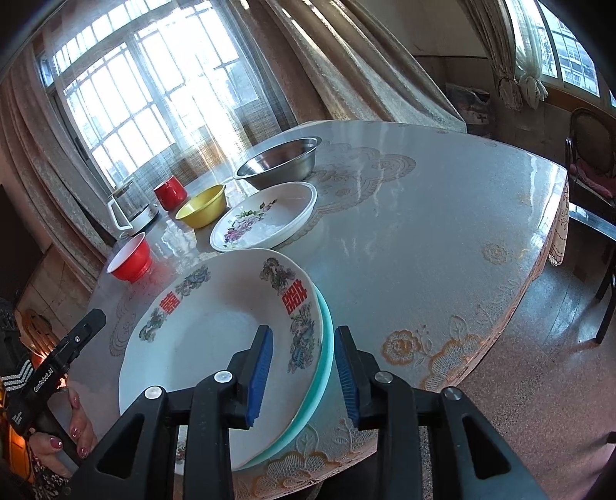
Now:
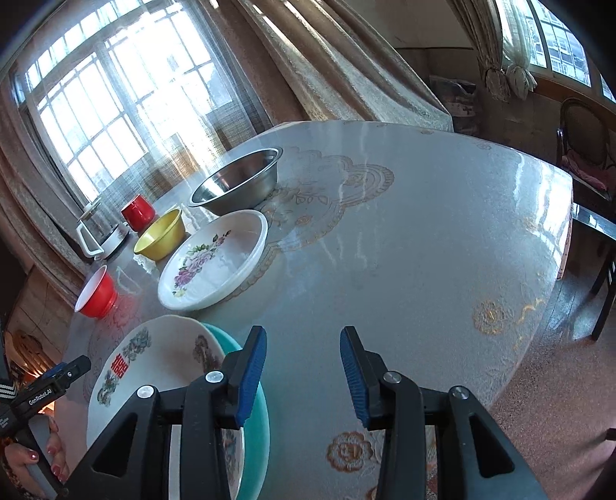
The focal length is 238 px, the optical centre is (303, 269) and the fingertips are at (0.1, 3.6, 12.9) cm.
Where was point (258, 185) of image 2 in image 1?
[299, 166]
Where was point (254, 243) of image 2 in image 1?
[304, 206]
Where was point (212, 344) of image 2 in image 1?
[284, 262]
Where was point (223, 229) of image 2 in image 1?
[270, 198]
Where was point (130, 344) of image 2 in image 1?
[185, 281]
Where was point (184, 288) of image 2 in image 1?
[235, 242]
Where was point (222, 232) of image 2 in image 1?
[269, 200]
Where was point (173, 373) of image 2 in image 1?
[230, 304]
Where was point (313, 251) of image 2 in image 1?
[351, 215]
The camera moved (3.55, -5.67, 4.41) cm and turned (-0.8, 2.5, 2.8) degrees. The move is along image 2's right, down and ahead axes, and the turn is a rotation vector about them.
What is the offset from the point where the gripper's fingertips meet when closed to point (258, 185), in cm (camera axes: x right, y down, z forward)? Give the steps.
Match in image 1: (299, 166)
Lens distortion: too large to triangulate
Depth ≈ 31.2 cm
Right of the camera ≈ -6.4 cm
Down from the camera ≈ -11.6 cm
Offset = (right, down, depth) − fingertips = (-6.4, -11.6, 31.2) − (0.1, 3.6, 12.9) = (-6.5, -15.2, 18.3) cm
Between the fingers? no
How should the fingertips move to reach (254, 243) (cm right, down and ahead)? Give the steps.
Match in image 1: (304, 206)
Lens distortion: small
Without the rotation = (304, 206) rotated by (0.8, -2.5, -2.8) degrees = (290, 203)
Disparity in y = 203 − 243 = -40 px
Pixels from centre = 203 − 269 = -66 px
Depth = (focal length × move down − pixels from centre × move ahead) ÷ disparity = (238 × (-5.67) − (-66) × 4.41) ÷ (-40) = (-1349.46 − (-291.06)) ÷ (-40) = -1058.4 ÷ (-40) = 26.5 cm
Right of the camera = (x − centre x) × depth ÷ focal length = (254 − 303) × 26.5 ÷ 238 = -5.5 cm
Down from the camera = (y − centre y) × depth ÷ focal length = (243 − 269) × 26.5 ÷ 238 = -2.9 cm
Offset = (right, down, depth) − fingertips = (-5.5, -2.9, 26.5) − (0.1, 3.6, 12.9) = (-5.6, -6.5, 13.6) cm
Between the fingers? no
